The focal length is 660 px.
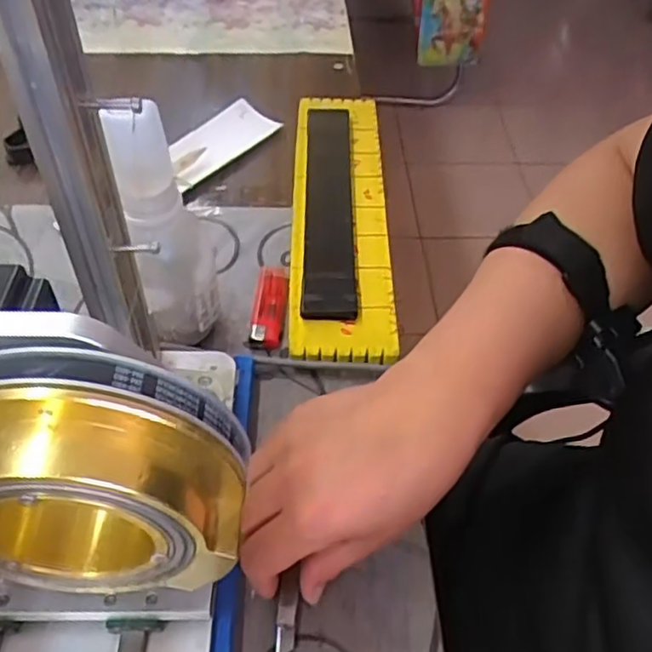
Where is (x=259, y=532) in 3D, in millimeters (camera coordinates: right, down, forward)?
(-33, 101, 323)

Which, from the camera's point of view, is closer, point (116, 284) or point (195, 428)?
point (195, 428)

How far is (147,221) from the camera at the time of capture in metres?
0.403

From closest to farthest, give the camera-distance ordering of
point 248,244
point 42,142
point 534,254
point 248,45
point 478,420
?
point 42,142 < point 478,420 < point 534,254 < point 248,244 < point 248,45

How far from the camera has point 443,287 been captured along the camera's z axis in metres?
1.460

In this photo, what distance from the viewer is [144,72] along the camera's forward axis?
0.771 meters

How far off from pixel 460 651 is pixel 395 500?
4.17 inches

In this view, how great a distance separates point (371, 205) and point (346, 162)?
0.065 meters

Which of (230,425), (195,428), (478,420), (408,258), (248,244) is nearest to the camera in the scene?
(195,428)

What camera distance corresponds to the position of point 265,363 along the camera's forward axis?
1.522ft

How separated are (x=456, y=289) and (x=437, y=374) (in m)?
1.176

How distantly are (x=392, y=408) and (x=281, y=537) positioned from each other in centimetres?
8.1

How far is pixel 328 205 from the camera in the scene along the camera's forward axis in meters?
0.571

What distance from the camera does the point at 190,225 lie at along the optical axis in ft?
1.388

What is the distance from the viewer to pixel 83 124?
293mm

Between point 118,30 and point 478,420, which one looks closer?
point 478,420

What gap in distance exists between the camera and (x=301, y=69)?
0.767 metres

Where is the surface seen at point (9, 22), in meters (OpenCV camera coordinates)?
(-0.117, -0.113, 0.245)

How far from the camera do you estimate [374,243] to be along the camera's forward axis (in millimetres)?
544

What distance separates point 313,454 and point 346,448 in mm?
16

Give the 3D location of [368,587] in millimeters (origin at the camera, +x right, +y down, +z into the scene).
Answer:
(24, 148, 372)

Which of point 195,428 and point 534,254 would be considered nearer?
point 195,428

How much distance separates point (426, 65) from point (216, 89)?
101.3 cm
